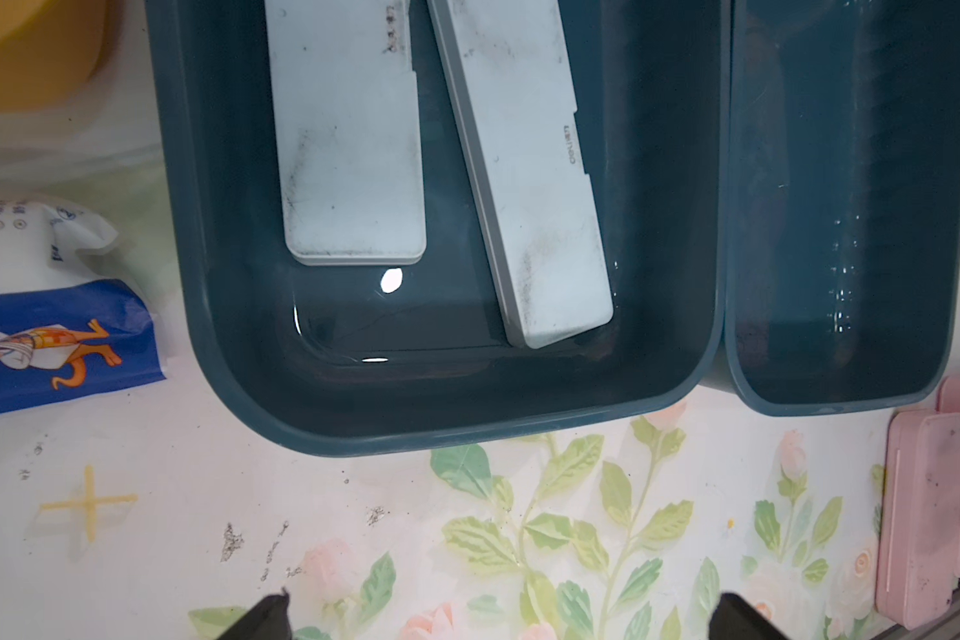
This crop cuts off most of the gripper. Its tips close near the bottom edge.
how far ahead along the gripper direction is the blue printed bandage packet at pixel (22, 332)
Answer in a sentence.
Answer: The gripper's remaining advance to be level with the blue printed bandage packet at pixel (22, 332) is 9.1 centimeters.
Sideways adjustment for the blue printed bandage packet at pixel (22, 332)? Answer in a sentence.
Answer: Relative to the jaws, the side-to-side position of the blue printed bandage packet at pixel (22, 332) is 18.2 centimeters left.
